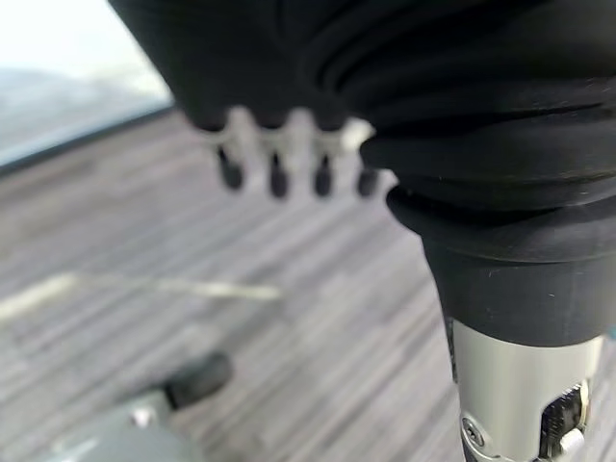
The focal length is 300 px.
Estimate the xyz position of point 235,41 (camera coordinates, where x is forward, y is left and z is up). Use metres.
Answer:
(0.074, 0.019, 0.050)

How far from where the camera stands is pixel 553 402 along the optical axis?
0.299ft

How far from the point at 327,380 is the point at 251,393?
0.506 feet

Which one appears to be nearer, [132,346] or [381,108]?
[381,108]

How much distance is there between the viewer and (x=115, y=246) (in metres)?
0.584

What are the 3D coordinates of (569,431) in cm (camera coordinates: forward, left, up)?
(9.7, -8.3, -6.0)

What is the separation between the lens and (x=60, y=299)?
530 mm

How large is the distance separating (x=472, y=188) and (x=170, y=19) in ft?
0.253

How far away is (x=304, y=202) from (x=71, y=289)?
49.1 cm

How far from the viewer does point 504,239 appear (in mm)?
66

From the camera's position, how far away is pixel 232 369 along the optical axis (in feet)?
1.902

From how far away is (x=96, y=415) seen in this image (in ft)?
1.636

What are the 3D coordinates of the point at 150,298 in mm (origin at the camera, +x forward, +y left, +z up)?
(579, 314, -97)

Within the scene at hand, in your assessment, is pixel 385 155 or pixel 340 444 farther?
pixel 340 444

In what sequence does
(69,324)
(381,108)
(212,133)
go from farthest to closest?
(69,324)
(212,133)
(381,108)

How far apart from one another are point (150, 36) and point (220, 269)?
59.2 centimetres

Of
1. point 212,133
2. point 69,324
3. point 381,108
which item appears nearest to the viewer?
point 381,108

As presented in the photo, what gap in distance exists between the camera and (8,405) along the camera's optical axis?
46.3 centimetres

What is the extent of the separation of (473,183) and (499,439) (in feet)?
0.324

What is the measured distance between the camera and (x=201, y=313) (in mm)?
601

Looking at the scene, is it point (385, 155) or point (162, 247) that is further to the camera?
point (162, 247)

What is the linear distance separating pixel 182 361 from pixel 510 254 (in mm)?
613

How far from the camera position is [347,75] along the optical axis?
0.220 feet
